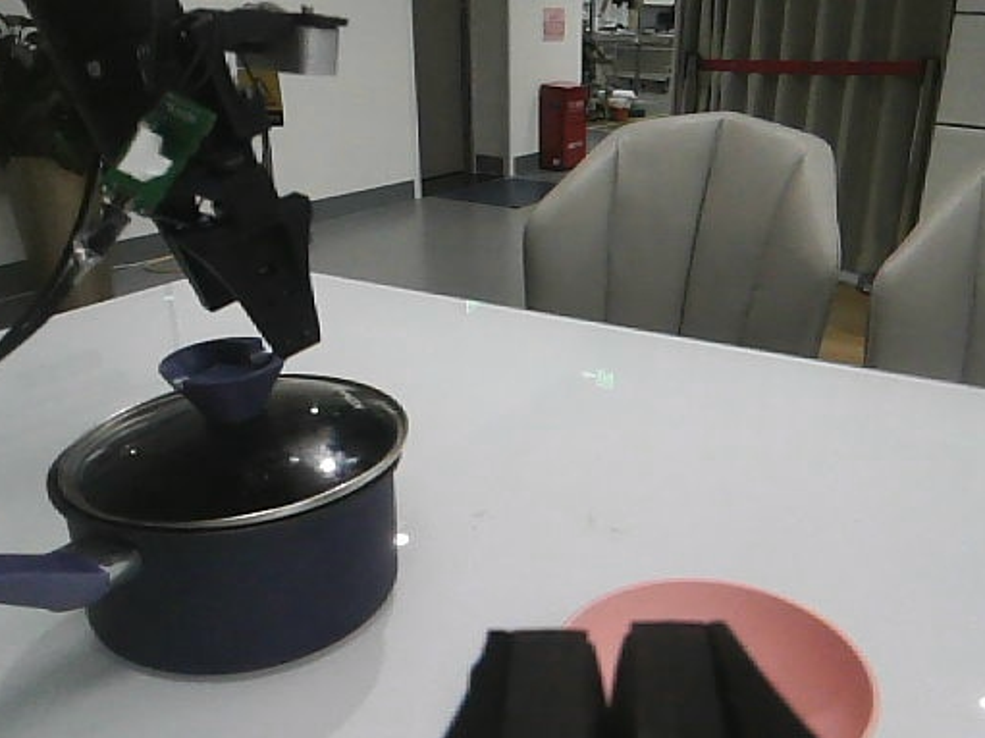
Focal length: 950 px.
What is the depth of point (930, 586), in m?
0.56
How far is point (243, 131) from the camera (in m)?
0.42
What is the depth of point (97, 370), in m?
0.84
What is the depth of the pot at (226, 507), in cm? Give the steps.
True span ≈ 17.3 cm
Opposite edges: (65, 451), (393, 575)
Span in the image = √((393 - 65)² + (575 - 451)²) = 351 px
Depth = focal length × true span / span in the image = 950 × 17.3 / 351 = 46.8 cm
